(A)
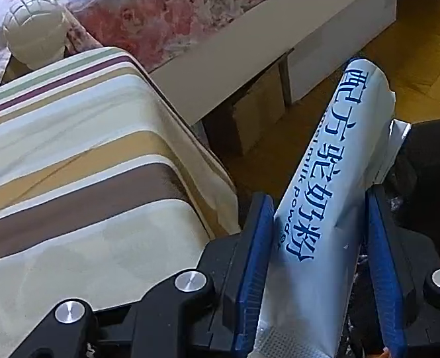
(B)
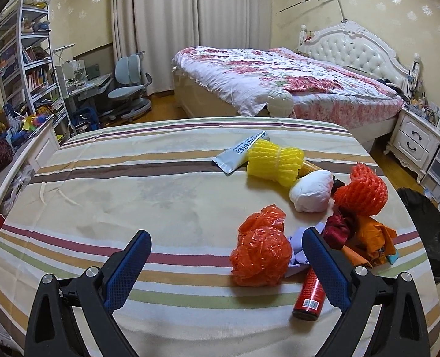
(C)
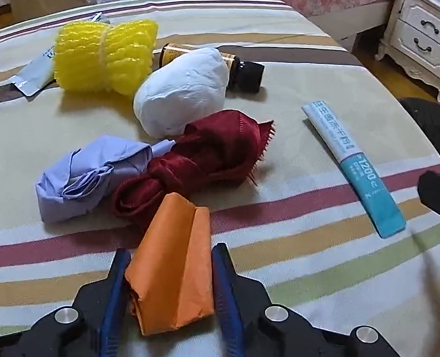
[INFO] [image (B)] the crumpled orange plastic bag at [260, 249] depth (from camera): 12.9 centimeters
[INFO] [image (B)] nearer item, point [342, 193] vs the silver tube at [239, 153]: Point [342, 193]
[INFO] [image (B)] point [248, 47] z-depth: 248.5 centimeters
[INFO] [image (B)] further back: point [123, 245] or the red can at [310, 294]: Point [123, 245]
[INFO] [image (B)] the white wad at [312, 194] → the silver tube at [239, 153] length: 12.1 centimeters
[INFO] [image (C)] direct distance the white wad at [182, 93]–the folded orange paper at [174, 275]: 9.0 centimeters
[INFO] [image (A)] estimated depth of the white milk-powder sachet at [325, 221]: 10.8 centimeters
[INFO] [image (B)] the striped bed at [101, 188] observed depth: 24.4 centimeters
